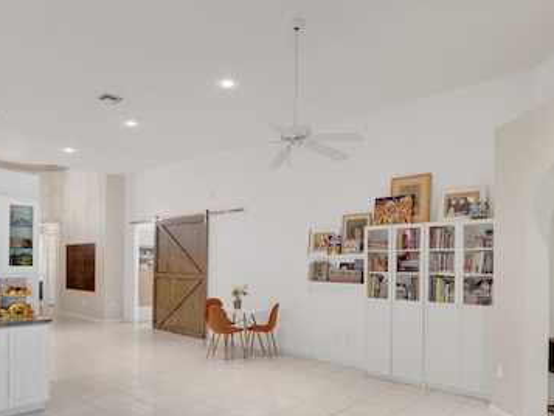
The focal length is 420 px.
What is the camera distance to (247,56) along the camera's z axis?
4313 millimetres

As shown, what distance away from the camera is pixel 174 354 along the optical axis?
6464mm

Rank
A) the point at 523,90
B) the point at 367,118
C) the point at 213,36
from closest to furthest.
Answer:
the point at 213,36, the point at 523,90, the point at 367,118

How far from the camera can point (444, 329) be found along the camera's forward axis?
15.8 ft

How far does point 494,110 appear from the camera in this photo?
5.06 m

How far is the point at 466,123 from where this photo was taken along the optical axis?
17.2 feet

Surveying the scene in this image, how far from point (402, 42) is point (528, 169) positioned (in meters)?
1.64

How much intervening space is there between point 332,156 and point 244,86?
1.59 meters

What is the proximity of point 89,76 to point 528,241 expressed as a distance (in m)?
4.77

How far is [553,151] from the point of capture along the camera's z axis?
3.74m

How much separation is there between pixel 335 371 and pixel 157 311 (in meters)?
4.77

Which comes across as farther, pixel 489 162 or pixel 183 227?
pixel 183 227

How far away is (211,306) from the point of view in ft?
20.6

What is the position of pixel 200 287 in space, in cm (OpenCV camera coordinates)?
(-152, 161, 805)

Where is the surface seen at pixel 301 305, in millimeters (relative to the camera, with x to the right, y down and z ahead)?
(378, 1566, 6519)

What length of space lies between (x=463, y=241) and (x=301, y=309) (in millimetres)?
2714

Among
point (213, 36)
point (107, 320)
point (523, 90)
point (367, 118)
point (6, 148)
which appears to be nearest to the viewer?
point (213, 36)

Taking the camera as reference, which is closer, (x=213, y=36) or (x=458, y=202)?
(x=213, y=36)

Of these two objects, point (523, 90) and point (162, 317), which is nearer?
point (523, 90)

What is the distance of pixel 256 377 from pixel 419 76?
4.12 m

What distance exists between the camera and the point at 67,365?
5613mm

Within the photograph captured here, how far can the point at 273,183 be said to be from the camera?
710 centimetres

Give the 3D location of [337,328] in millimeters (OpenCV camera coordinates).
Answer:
(882, 1805, 6068)
